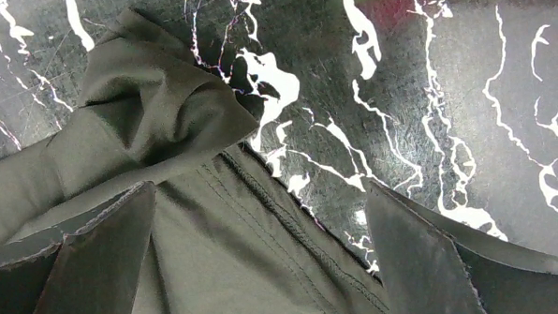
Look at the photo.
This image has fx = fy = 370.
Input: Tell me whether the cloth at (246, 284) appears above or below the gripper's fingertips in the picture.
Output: below
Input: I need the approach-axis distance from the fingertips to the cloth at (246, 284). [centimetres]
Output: 0.6
